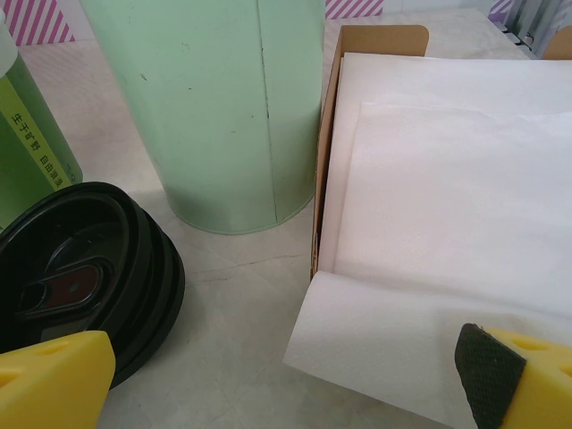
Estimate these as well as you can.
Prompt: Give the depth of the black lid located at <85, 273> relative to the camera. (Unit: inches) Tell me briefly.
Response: Looks like 6.1 inches.

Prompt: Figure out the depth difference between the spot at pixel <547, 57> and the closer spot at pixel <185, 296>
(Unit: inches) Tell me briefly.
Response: 2.5 inches.

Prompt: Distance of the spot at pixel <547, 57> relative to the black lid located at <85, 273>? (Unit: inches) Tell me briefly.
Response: Somewhere around 12.7 inches.

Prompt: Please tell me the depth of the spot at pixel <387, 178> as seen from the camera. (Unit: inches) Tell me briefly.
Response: Approximately 6.4 inches.

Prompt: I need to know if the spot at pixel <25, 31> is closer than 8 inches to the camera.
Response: no

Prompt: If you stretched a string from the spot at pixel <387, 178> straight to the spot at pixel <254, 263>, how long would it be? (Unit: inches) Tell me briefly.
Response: Roughly 3.3 inches.

